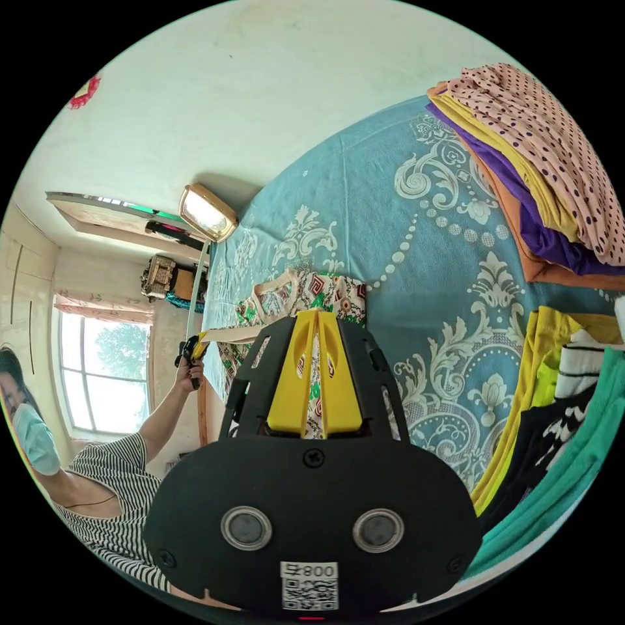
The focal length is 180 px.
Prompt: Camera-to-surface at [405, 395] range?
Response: 23.5 centimetres

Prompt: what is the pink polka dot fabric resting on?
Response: it's on top of a stack of folded clothes that includes yellow, purple and orange ones.

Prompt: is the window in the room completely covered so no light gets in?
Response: no, daylight is coming in through the window.

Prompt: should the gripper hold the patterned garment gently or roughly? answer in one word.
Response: gently

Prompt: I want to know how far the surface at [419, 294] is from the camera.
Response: 24.2 centimetres

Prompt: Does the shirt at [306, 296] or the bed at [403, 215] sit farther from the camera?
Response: the shirt

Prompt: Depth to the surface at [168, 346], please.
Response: 283.1 centimetres

